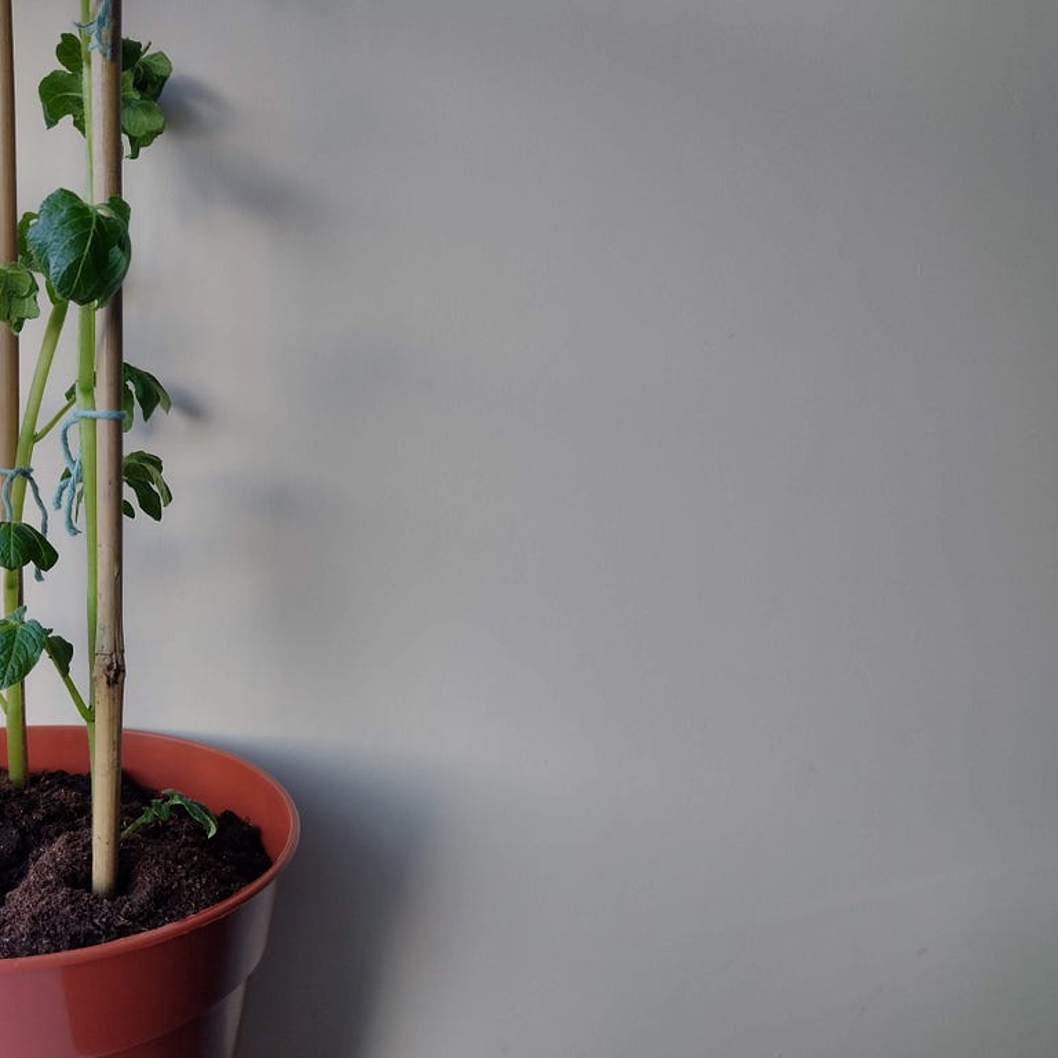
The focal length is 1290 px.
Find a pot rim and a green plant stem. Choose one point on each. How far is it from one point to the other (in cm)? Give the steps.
Pot rim: pixel (18, 960), depth ≈ 50.4 cm
Green plant stem: pixel (87, 463), depth ≈ 58.8 cm
Offset in the image plane ≈ 19.9 cm
Depth offset = 58.8 - 50.4 = 8.4 cm
Distance = √(offset in the image plane² + depth offset²) = √(19.9² + 8.4²) = 21.6 cm
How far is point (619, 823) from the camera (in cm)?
78.5
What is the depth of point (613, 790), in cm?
78.2
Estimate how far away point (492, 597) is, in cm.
74.9
